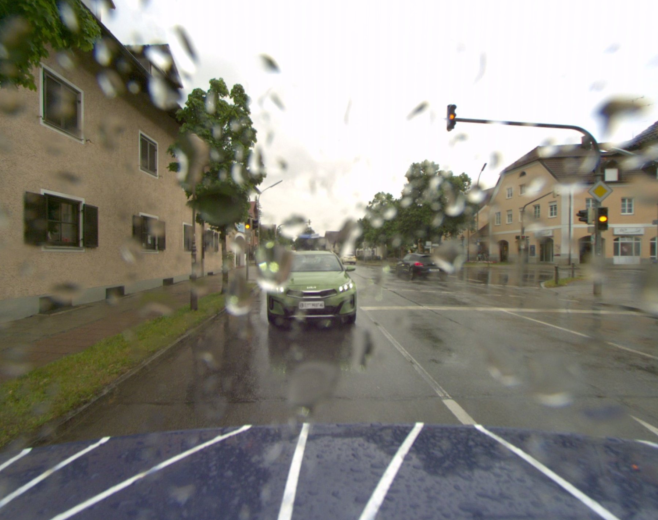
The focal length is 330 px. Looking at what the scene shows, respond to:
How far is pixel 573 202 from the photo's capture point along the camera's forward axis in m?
34.3

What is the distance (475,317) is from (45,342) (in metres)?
8.99

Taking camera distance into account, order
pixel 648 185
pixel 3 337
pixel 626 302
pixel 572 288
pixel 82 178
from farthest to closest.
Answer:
pixel 648 185 → pixel 572 288 → pixel 626 302 → pixel 82 178 → pixel 3 337

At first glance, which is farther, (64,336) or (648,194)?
(648,194)

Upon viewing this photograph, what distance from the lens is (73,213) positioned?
830 centimetres

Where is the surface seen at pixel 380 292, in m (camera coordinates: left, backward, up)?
(-1.91, -13.03, -1.23)

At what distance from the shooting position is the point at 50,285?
7.46m

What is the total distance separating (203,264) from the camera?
56.8 feet

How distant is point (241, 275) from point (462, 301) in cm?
1266

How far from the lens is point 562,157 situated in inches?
1460

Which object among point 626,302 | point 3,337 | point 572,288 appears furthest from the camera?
point 572,288

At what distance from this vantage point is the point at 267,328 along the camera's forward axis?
658 centimetres

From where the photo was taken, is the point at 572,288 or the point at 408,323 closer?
the point at 408,323

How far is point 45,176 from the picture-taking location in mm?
7300

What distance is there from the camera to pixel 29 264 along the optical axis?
272 inches

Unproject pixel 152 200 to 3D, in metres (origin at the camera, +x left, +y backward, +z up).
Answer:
(6.70, -12.13, 2.22)

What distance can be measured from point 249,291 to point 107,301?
4543 millimetres

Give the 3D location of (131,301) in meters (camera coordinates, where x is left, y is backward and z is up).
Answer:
(6.33, -10.29, -1.33)

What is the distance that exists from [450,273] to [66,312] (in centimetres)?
1463

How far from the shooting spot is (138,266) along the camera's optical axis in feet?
36.8

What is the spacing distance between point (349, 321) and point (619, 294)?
1188cm

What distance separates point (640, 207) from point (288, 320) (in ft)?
136

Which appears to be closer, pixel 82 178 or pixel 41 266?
pixel 41 266
